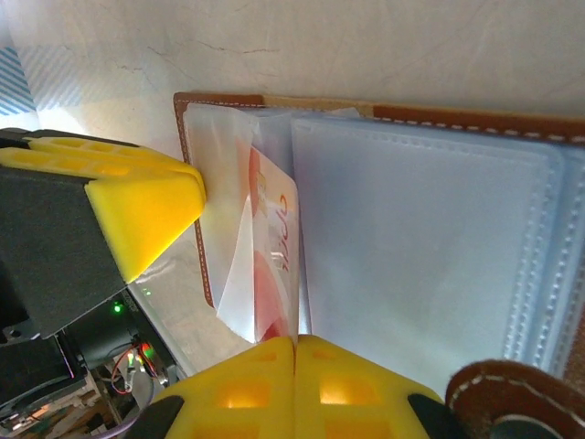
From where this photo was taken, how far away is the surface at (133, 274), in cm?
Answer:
Approx. 11.7 centimeters.
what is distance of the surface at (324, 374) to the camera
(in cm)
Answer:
Approx. 7.1 centimeters.
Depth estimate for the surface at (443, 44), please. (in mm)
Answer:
Approx. 66 millimeters.
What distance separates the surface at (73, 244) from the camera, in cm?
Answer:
Approx. 10.8 centimeters.
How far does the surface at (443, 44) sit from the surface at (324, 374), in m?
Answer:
Approx. 0.067 meters.
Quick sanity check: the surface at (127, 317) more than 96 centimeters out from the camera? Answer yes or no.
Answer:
No.
